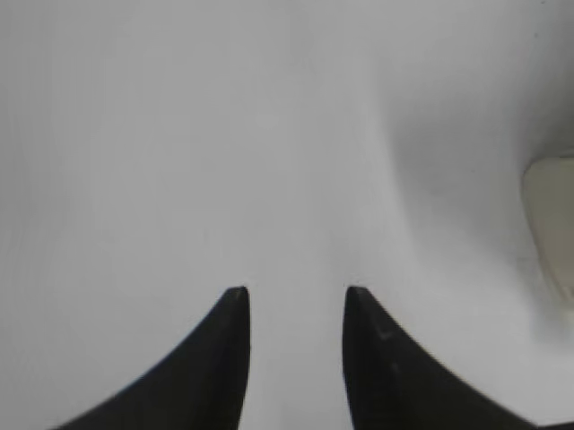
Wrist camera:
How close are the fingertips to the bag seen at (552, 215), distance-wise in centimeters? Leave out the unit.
30.1
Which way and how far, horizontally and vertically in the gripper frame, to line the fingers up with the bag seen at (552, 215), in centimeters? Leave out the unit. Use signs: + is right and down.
(20.0, 5.8)
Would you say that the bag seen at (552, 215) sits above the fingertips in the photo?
yes
